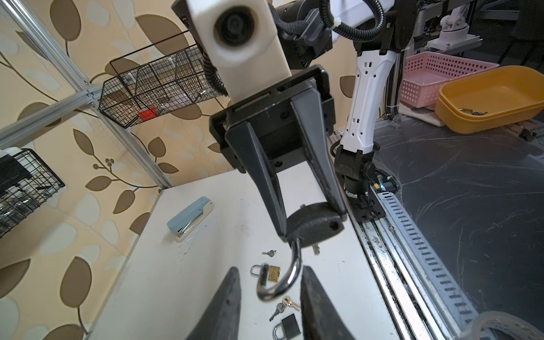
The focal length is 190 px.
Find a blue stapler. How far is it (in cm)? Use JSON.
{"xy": [184, 222], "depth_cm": 59.7}
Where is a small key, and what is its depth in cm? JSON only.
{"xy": [280, 307], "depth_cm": 39.8}
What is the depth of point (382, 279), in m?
0.383
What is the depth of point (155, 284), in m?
0.525
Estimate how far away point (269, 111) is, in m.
0.134
